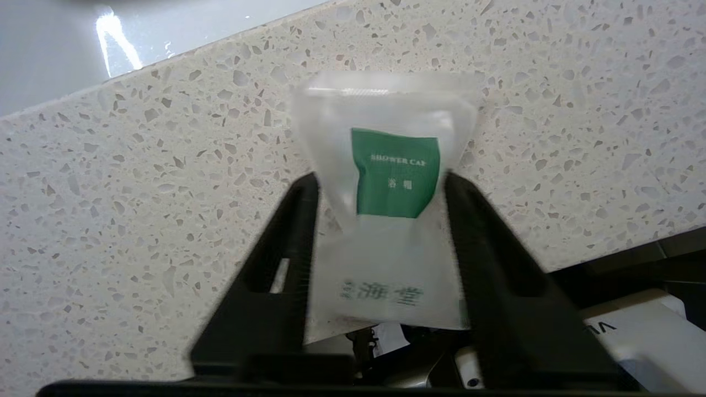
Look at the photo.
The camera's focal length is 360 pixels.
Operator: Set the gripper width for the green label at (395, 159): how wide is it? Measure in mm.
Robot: About 25 mm across.
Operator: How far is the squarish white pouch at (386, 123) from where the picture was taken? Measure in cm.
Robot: Somewhere near 11 cm.
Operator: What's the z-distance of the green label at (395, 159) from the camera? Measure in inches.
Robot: Its depth is about 4 in.
